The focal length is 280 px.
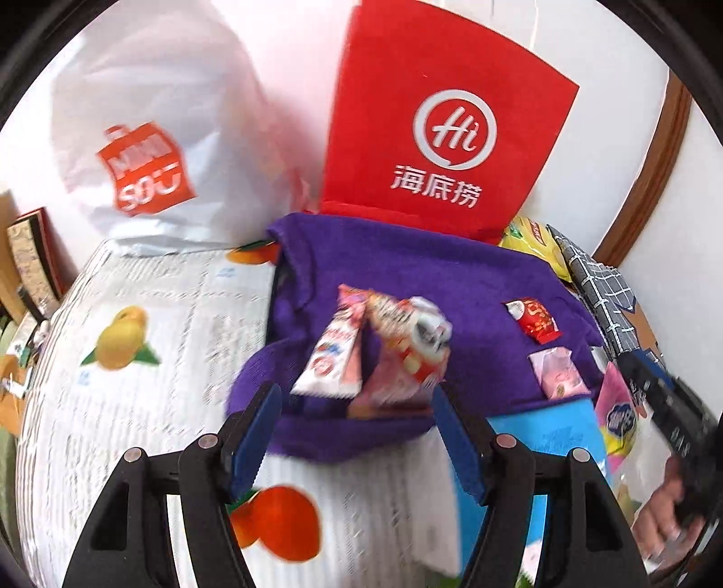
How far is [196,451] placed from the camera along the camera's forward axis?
0.065m

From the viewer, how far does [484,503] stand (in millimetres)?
59

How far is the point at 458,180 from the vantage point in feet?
0.802

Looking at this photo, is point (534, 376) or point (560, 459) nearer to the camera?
point (560, 459)

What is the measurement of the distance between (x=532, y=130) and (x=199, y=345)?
0.362 metres

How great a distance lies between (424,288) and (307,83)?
11.02 inches

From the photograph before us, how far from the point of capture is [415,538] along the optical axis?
130mm

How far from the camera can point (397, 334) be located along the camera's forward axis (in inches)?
6.51

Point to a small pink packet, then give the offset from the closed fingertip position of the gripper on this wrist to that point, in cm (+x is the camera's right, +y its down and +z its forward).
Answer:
(560, 375), offset (18.8, 2.2, 7.1)

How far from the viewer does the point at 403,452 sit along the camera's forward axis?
0.560ft

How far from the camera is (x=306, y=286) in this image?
0.231m

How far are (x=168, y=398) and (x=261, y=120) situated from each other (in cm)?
23.8

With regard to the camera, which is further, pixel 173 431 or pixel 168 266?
pixel 168 266

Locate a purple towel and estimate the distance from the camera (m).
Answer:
[406,263], 0.289 m

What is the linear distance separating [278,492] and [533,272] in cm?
36.2

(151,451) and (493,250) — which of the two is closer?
(151,451)

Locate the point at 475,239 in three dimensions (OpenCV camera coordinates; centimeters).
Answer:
(14.1, -9.0, 30.0)

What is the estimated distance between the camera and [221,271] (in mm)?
239

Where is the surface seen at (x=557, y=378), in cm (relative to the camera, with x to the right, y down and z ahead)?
(18.5, 5.9, 20.2)

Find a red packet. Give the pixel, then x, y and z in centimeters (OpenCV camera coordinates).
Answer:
[535, 324], at (19.3, 1.0, 25.5)
